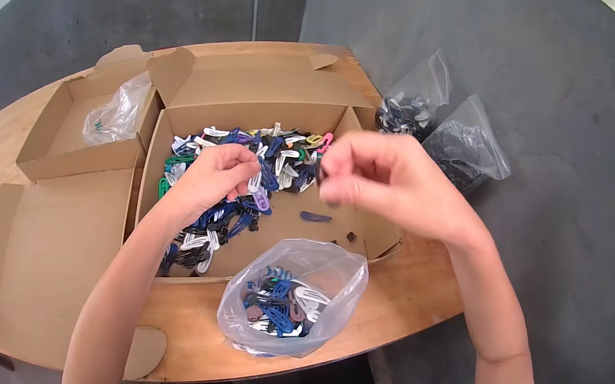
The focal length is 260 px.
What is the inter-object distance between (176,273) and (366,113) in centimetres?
49.9

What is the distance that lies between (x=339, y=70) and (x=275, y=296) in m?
0.612

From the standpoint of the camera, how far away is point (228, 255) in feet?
1.109

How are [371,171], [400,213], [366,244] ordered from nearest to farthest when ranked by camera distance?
[400,213], [371,171], [366,244]

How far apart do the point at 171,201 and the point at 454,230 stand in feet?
0.807

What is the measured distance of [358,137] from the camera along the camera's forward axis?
178 millimetres

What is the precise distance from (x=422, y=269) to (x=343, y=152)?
281mm

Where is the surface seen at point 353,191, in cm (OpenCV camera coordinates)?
(3.2, -0.1, 18.1)

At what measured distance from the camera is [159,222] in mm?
223

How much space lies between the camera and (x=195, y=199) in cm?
24.3

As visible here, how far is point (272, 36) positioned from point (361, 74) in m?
0.757

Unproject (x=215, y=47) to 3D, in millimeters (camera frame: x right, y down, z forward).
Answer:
(-272, -433, 660)

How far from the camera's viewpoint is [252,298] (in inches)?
9.81

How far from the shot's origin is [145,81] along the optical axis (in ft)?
1.275

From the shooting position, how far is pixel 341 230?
389mm

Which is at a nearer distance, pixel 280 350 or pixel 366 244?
pixel 280 350

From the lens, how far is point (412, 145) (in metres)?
0.167

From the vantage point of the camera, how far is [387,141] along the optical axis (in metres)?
0.171

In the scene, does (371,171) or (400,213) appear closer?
(400,213)

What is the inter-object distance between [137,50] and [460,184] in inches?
28.33

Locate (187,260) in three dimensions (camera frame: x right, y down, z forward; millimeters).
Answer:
(-164, 90, 321)

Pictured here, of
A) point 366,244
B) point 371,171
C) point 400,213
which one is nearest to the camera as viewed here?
point 400,213

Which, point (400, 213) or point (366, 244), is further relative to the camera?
point (366, 244)
